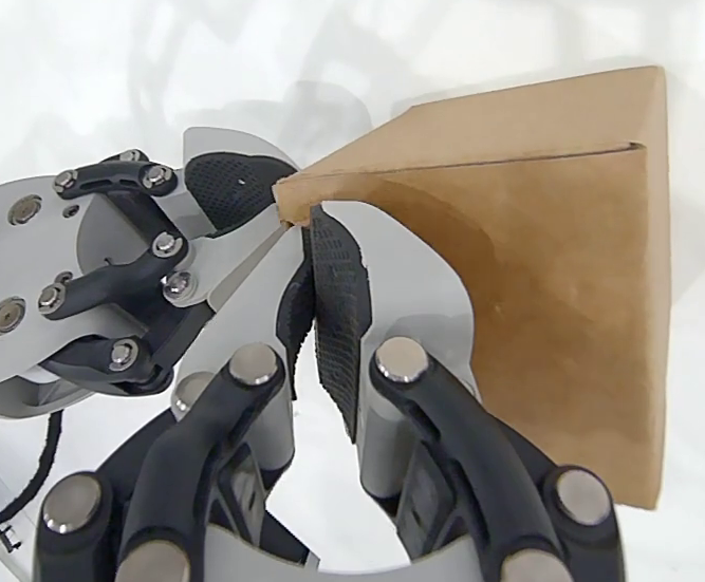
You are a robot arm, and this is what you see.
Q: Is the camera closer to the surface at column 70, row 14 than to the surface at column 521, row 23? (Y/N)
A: N
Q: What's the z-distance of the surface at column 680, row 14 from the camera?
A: 12.5 centimetres
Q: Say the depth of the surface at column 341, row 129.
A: 20.1 centimetres
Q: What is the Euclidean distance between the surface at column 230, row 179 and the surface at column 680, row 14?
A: 13.4 centimetres
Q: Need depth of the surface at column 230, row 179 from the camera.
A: 14.9 centimetres
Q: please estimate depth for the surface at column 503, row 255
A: 10.0 centimetres
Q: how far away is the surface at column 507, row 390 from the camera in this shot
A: 11.8 centimetres
